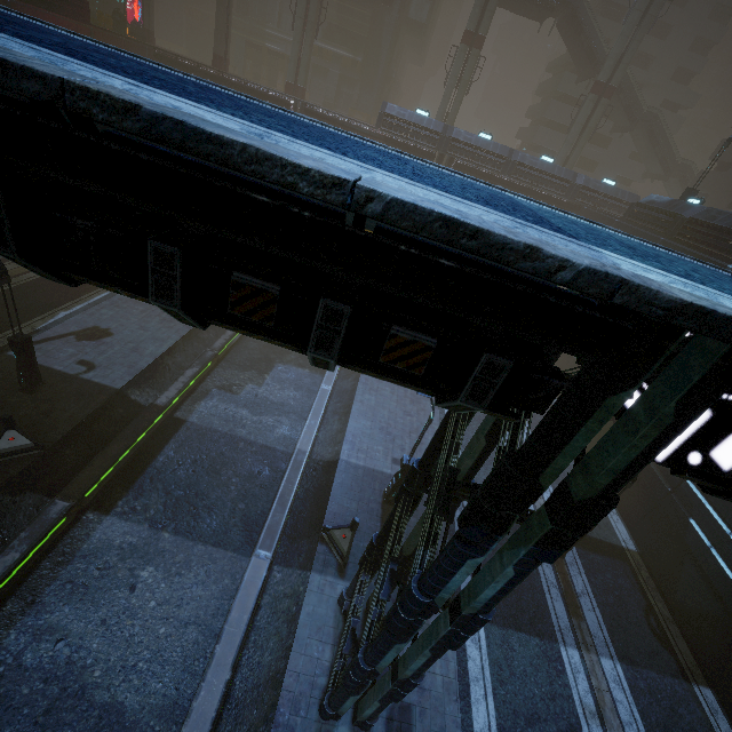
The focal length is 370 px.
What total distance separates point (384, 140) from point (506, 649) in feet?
116

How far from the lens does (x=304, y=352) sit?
3.54 metres

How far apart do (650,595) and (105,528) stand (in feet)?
69.9

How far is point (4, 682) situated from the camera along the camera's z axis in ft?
29.2

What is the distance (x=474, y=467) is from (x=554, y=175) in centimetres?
3336

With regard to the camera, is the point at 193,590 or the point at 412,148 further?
the point at 412,148

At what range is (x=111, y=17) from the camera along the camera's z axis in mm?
30547

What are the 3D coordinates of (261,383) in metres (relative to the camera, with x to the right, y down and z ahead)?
(-5.87, 0.99, 20.52)

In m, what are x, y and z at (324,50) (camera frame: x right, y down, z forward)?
(-5.48, -41.38, 48.06)

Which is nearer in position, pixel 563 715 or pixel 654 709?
pixel 563 715

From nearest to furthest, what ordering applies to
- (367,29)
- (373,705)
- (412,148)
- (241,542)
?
(373,705) → (241,542) → (412,148) → (367,29)

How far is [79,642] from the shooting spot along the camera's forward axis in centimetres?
988

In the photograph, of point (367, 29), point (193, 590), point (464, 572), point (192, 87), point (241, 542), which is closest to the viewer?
point (192, 87)

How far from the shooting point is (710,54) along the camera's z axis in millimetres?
60062

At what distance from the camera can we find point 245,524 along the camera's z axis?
13812mm

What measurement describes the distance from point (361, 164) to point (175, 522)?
47.5 ft

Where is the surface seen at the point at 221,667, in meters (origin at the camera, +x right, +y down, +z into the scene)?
(-3.86, 8.03, 9.76)

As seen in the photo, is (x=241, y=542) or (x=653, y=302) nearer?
(x=653, y=302)

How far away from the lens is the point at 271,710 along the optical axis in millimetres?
9273

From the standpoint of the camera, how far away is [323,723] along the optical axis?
920 centimetres

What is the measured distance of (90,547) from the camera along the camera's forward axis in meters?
11.7

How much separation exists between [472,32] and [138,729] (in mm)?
51590

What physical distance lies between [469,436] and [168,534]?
15.0 meters
